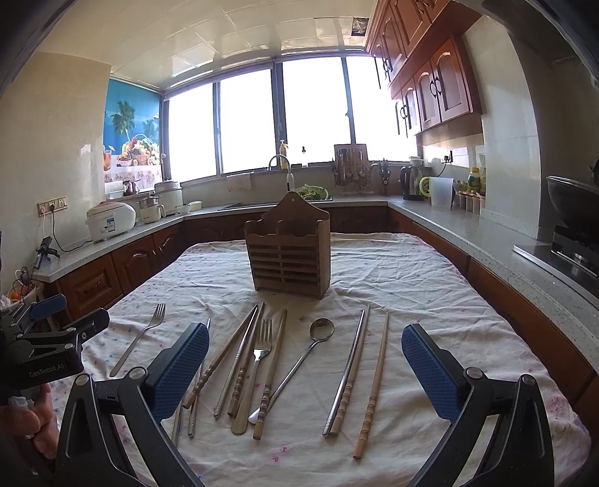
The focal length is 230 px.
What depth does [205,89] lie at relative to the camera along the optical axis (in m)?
1.833

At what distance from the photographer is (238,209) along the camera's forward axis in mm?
1459

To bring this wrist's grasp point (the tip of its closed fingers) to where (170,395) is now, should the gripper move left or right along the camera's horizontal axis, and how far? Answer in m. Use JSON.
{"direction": "left", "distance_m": 0.050}

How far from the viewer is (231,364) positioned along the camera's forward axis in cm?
26.2

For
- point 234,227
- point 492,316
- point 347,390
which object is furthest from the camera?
point 234,227

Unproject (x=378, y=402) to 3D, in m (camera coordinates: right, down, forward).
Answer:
(0.075, 0.146, 0.190)

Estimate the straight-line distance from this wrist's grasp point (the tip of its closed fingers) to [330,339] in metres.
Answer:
0.192

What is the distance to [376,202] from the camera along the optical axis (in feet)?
4.433

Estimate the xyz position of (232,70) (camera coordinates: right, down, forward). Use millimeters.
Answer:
(-742, -1928, 1722)

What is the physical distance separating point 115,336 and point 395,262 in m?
0.625

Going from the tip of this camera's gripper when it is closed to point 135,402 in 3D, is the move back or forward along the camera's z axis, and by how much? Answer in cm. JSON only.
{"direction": "back", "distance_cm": 8.4}

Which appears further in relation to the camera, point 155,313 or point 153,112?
point 153,112

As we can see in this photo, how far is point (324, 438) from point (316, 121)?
7.364 ft

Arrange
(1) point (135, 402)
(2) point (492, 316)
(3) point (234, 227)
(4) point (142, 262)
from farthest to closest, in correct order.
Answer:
(3) point (234, 227) → (4) point (142, 262) → (2) point (492, 316) → (1) point (135, 402)

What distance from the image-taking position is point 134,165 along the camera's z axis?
162.9cm

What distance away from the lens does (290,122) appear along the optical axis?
1.916m

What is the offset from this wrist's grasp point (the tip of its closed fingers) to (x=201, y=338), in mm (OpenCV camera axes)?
(-48, 0, -36)

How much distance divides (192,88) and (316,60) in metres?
1.357

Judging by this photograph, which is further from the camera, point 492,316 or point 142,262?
point 142,262

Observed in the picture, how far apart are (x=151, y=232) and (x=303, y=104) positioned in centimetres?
173.3

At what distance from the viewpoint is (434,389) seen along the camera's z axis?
0.223 ft

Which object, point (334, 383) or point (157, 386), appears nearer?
point (157, 386)

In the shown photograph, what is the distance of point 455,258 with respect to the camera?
0.557 m

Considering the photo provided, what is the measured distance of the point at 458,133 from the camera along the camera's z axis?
3.375 feet

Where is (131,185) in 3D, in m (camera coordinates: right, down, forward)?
(-1.490, -0.614, 1.504)

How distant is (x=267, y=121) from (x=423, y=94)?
146.2cm

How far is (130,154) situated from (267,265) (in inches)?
85.38
